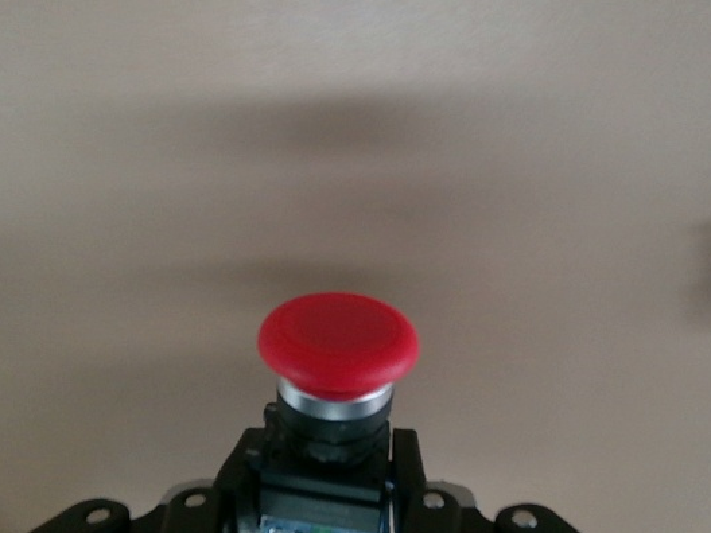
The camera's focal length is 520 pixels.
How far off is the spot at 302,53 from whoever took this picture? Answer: 28.4 cm
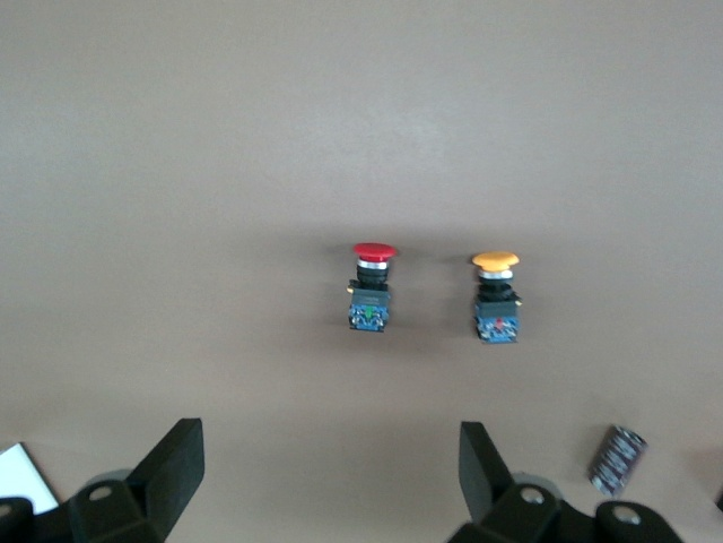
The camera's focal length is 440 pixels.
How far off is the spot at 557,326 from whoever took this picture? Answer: 41.8 cm
